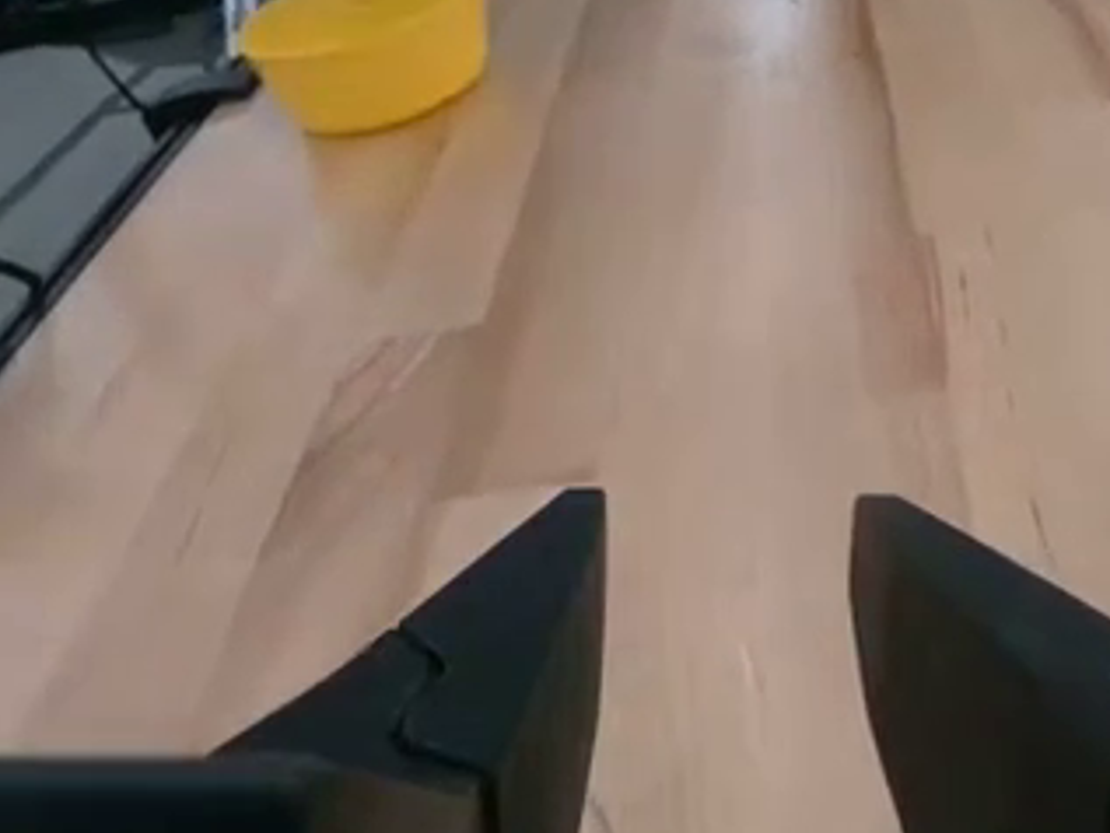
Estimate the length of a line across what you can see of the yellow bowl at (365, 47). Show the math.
Physical span ~ 10.7 cm
Edge pixels: (263, 81), (486, 7)
Apparent span = sqrt((486 - 263)**2 + (81 - 7)**2) = 235 px
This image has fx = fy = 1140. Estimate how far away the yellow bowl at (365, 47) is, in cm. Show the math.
Distance = focal length * physical span / apparent span = 1140 * 10.7 / 235 = 51.9 cm
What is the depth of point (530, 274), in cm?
39.2
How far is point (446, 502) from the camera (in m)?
0.307
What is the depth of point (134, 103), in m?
0.659
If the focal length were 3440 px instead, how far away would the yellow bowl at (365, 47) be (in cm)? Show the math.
Distance = focal length * physical span / apparent span = 3440 * 10.7 / 235 = 156.6 cm
